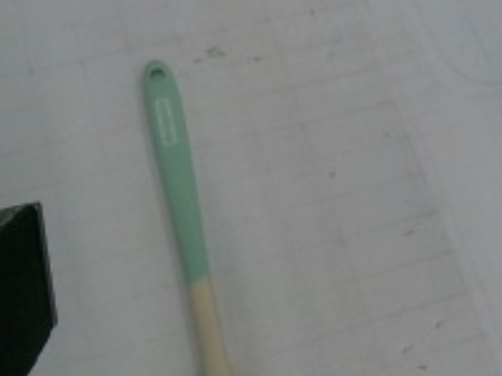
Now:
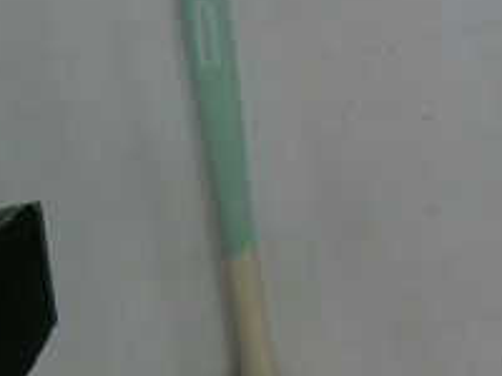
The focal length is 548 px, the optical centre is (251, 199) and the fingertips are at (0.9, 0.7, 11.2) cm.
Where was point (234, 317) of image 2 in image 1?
[197, 331]
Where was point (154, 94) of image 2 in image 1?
[128, 166]
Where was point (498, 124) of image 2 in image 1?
[383, 176]
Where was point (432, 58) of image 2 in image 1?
[332, 132]
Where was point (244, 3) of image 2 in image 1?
[193, 99]
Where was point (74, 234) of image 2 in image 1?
[67, 275]
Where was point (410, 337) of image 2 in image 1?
[332, 338]
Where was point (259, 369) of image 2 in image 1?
[218, 369]
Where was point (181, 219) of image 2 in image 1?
[152, 258]
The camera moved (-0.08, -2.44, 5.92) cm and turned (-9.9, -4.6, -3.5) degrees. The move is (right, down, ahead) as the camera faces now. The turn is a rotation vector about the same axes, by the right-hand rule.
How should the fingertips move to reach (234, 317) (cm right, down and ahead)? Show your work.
In image 1: (197, 331)
Lens distortion: small
Corrected for the turn = (197, 331) rotated by (9.9, 4.6, 3.5) degrees = (237, 231)
Disparity in y = 231 - 317 = -86 px
Pixels from centre = 231 - 199 = 32 px
Depth = (focal length * move down - pixels from centre * move ahead) / disparity = (548 * (-2.44) - 32 * 5.92) / (-86) = (-1337.12 - 189.44) / (-86) = -1526.56 / (-86) = 17.8 cm
Right of the camera = (x - centre x) * depth / focal length = (234 - 251) * 17.8 / 548 = -0.6 cm
Down from the camera = (y - centre y) * depth / focal length = (317 - 199) * 17.8 / 548 = 3.8 cm
From the fingertips = (right, down, depth) - fingertips = (-0.6, 3.8, 17.8) - (0.9, 0.7, 11.2) = (-1.5, 3.1, 6.6) cm
Is that point where the fingertips would close? no
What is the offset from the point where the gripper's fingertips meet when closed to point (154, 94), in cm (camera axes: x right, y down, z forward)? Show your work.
In image 1: (128, 166)
Lens distortion: small
Corrected for the turn = (128, 166) rotated by (9.9, 4.6, 3.5) degrees = (176, 64)
Disparity in y = 64 - 94 = -30 px
Pixels from centre = 64 - 199 = -135 px
Depth = (focal length * move down - pixels from centre * move ahead) / disparity = (548 * (-2.44) - (-135) * 5.92) / (-30) = (-1337.12 - (-799.2)) / (-30) = -537.92 / (-30) = 17.9 cm
Right of the camera = (x - centre x) * depth / focal length = (154 - 251) * 17.9 / 548 = -3.2 cm
Down from the camera = (y - centre y) * depth / focal length = (94 - 199) * 17.9 / 548 = -3.4 cm
From the fingertips = (right, down, depth) - fingertips = (-3.2, -3.4, 17.9) - (0.9, 0.7, 11.2) = (-4.1, -4.1, 6.7) cm
Is that point where the fingertips would close? no
